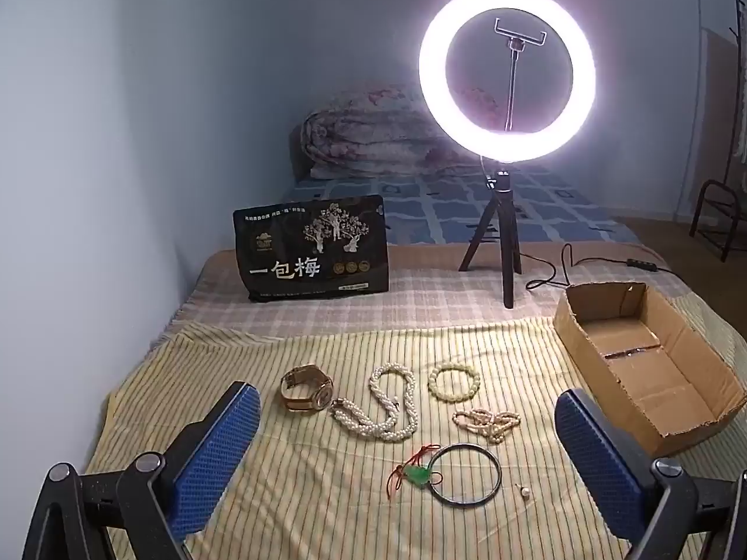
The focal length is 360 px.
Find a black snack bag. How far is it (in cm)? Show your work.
Location: (321, 247)
Opposite edges: (307, 201), (315, 297)
Size in pixels = √((315 − 307)² + (297 − 201)²) = 96 px
Real size ≈ 14.8 cm
Distance from the camera = focal length × real size ÷ size in pixels = 360 × 14.8 ÷ 96 = 55.5 cm
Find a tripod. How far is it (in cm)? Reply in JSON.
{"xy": [500, 205], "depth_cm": 51.8}
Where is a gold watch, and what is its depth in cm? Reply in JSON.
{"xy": [308, 374], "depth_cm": 40.4}
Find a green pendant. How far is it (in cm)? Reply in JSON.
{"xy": [415, 474], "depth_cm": 29.9}
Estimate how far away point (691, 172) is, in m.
1.63
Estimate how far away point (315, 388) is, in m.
0.40
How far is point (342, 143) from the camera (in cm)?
115.3
